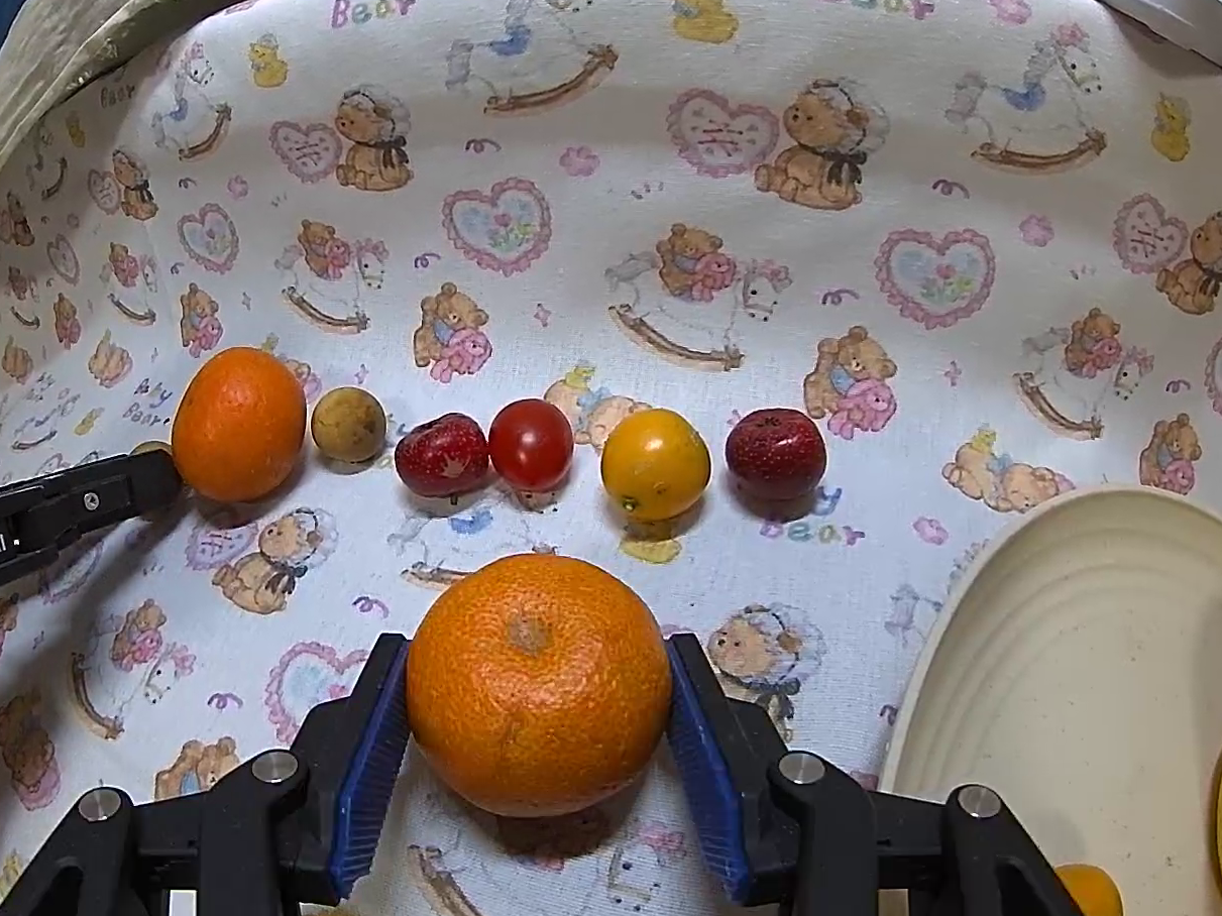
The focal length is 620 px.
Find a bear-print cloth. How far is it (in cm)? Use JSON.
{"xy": [539, 232], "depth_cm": 17.7}
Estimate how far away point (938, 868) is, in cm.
5.8
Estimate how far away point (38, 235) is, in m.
0.244
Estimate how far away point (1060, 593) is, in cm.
11.6
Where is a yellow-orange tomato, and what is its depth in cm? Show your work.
Position in the image: (655, 464)
Edge pixels: (620, 421), (687, 511)
Span in the image = √((687 - 620)² + (511 - 421)²) = 112 px
Actual span ≈ 2.8 cm
Depth = focal length · actual span / span in the image = 620 · 2.8 / 112 = 15.5 cm
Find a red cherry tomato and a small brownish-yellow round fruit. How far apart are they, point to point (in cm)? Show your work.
Red cherry tomato: at (531, 441), depth ≈ 16.6 cm
Small brownish-yellow round fruit: at (349, 424), depth ≈ 18.1 cm
Gap in the image plane ≈ 5.6 cm
Depth gap = 18.1 - 16.6 = 1.5 cm
Total distance = √(gap in the image plane² + depth gap²) = √(5.6² + 1.5²) = 5.8 cm
